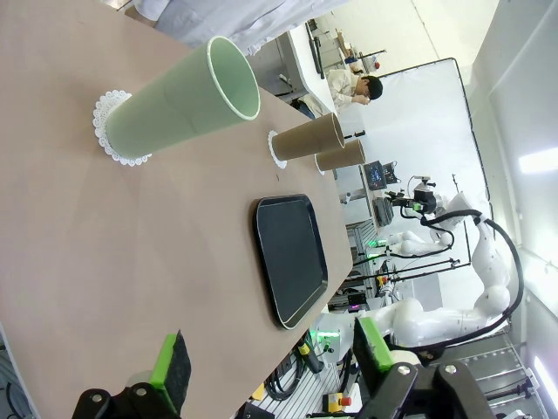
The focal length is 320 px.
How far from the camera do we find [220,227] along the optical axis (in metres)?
0.48

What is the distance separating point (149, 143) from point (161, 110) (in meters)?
0.05

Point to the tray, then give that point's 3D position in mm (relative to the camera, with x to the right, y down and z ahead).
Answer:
(292, 257), at (41, 94, 697)

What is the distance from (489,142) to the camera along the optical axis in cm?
340.6

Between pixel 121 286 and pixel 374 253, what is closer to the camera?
pixel 121 286

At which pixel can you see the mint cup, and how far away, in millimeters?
(187,99), 252 millimeters

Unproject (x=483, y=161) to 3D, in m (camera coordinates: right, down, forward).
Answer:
(2.662, -0.681, 3.377)

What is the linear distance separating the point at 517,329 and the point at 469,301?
1.19m

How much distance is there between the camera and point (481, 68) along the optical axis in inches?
133.95

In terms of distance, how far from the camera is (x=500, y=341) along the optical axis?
3325 millimetres

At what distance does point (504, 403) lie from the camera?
230.3 cm

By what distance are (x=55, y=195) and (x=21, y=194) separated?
0.04 m

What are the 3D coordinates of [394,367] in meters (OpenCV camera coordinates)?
(0.040, 0.051, 0.092)

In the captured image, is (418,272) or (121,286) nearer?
(121,286)

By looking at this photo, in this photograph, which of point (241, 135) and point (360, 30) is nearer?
point (241, 135)

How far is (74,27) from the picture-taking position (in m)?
0.27

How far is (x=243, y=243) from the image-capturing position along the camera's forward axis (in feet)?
1.74

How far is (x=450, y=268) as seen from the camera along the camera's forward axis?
2.89m

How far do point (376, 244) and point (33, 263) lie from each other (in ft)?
8.91
